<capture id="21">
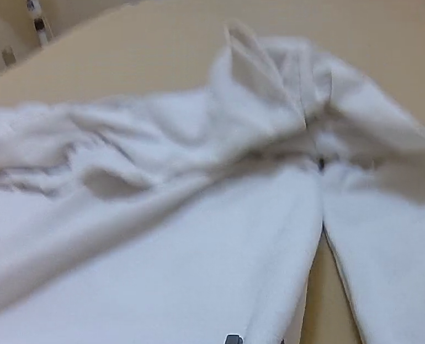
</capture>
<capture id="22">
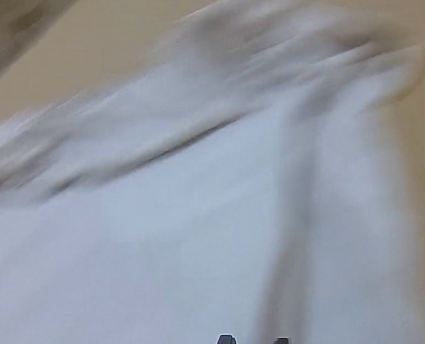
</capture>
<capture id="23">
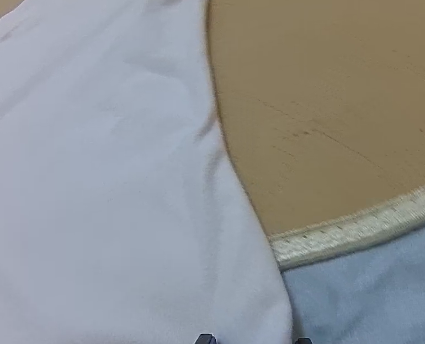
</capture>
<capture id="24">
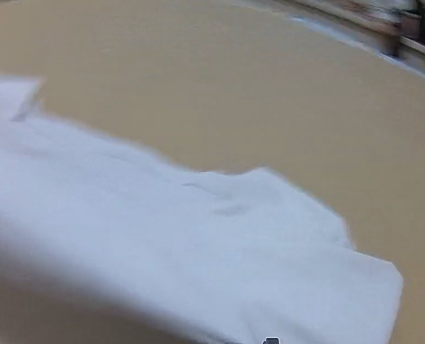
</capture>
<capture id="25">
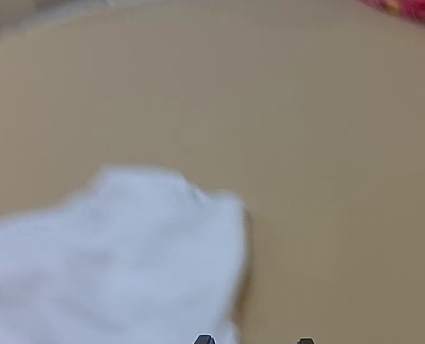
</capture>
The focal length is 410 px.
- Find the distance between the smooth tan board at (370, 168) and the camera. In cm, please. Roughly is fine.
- 38 cm
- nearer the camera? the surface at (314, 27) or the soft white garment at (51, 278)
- the soft white garment at (51, 278)
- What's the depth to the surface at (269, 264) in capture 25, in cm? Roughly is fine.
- 30 cm
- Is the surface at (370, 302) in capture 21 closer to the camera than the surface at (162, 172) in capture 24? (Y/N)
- Y
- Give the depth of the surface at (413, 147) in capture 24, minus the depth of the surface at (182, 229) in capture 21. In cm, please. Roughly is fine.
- 25 cm
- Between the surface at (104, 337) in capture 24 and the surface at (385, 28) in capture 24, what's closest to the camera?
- the surface at (104, 337) in capture 24
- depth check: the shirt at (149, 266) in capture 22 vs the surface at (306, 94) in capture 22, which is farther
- the surface at (306, 94) in capture 22
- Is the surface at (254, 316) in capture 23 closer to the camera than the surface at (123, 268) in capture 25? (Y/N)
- Y
